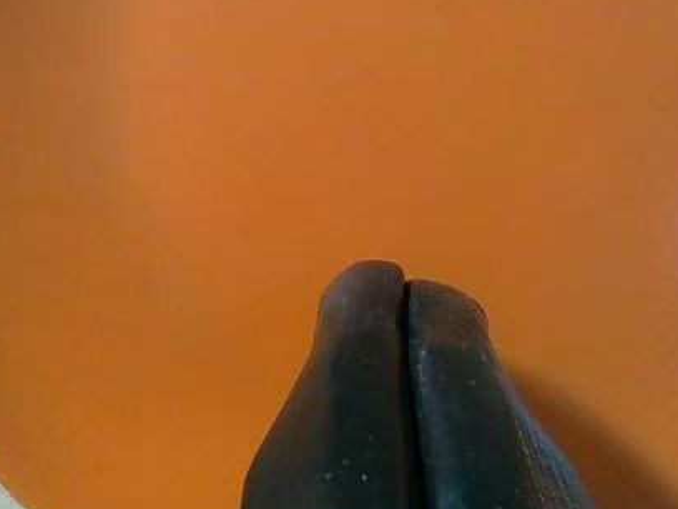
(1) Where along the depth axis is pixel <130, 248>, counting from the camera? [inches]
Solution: 4.6in or so.
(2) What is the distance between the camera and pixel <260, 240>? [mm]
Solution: Looks like 115mm.
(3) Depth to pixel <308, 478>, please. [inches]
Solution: Depth: 2.4in.
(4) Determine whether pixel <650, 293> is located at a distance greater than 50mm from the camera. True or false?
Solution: True.
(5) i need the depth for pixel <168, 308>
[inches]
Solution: 4.4in from the camera.
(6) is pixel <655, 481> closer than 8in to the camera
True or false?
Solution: True.
